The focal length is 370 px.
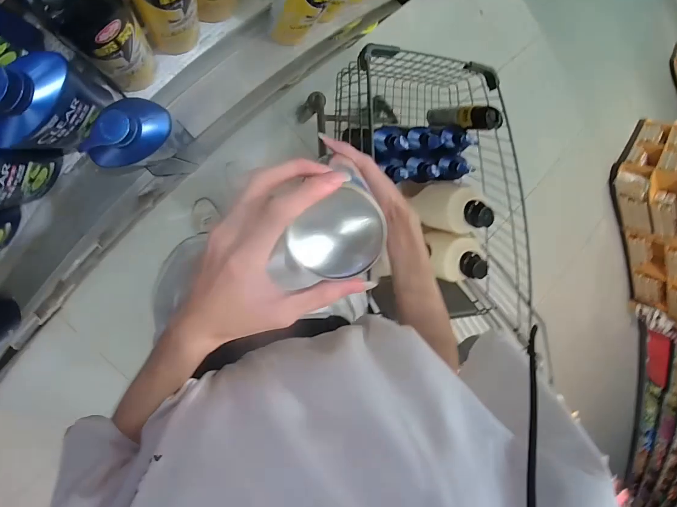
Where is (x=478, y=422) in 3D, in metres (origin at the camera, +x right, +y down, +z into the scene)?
(0.107, 0.116, 0.239)

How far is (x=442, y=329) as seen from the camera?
44.8 centimetres

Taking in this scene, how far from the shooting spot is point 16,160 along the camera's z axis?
0.24m

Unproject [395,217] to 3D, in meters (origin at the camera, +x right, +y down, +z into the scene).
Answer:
(0.074, -0.046, 0.475)

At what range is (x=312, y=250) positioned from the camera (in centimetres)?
23.6

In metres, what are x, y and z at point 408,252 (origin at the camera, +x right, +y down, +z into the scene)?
(0.089, -0.003, 0.469)

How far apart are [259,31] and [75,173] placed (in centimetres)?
33.9

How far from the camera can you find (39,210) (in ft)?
1.30

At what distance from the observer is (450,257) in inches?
32.18

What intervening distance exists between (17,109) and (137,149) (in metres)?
0.15

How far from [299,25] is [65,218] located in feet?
1.42

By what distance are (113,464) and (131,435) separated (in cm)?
4.4

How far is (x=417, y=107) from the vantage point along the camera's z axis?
1.01 meters

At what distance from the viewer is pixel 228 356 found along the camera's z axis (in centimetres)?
35.8

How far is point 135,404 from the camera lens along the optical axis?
11.86 inches

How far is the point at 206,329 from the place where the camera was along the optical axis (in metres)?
0.26
